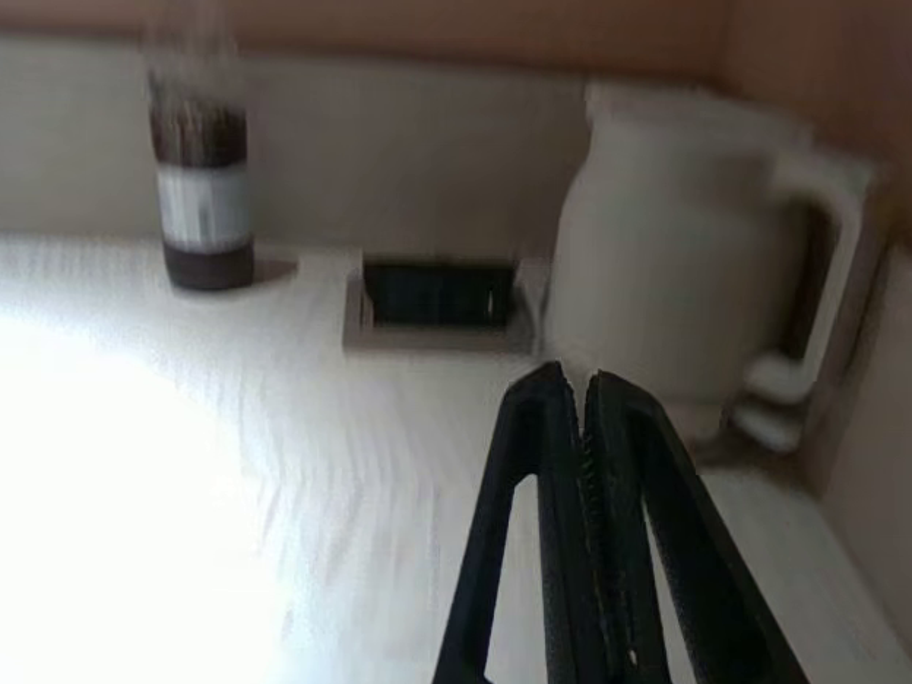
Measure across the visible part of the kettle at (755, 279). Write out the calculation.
Physical span: about 17.3 cm
Endpoints: (558, 238), (864, 302)
Span in pixels = sqrt((864 - 558)^2 + (302 - 238)^2) = 313 px
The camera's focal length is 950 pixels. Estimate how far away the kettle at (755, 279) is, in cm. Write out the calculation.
Depth = focal length * physical span / span in pixels = 950 * 17.3 / 313 = 52.5 cm
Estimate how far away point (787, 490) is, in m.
0.543
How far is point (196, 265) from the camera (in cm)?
67.5
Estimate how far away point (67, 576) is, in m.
0.435
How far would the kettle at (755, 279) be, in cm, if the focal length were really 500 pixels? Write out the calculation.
Depth = focal length * physical span / span in pixels = 500 * 17.3 / 313 = 27.6 cm
